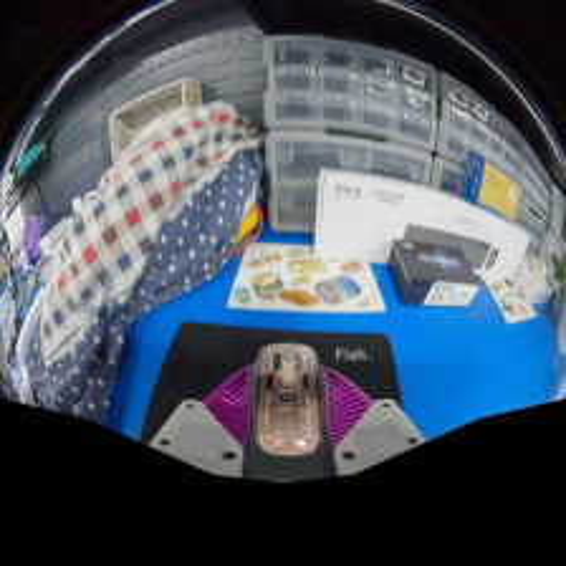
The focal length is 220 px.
> How far into the scene is the point at (413,319), counting from the camera?
[1] 15 centimetres [2] 5 centimetres [3] 9 centimetres [4] 26 centimetres
4
> I want to know how far the point at (208,125) is from the camera.
[1] 27 centimetres [2] 54 centimetres
1
> Not the pixel distance, the real one: how far is the point at (339,423) from the point at (155,132)?
[1] 45 centimetres [2] 24 centimetres [3] 83 centimetres [4] 154 centimetres
1
> I'd like to know the distance between the point at (213,233) and the point at (413,319).
[1] 15 centimetres [2] 8 centimetres [3] 30 centimetres [4] 58 centimetres
3
> What's the depth of the point at (339,423) in this frame?
[1] 6 centimetres [2] 8 centimetres
2
> camera to the point at (162,264) distance pls
[1] 26 centimetres [2] 17 centimetres
1
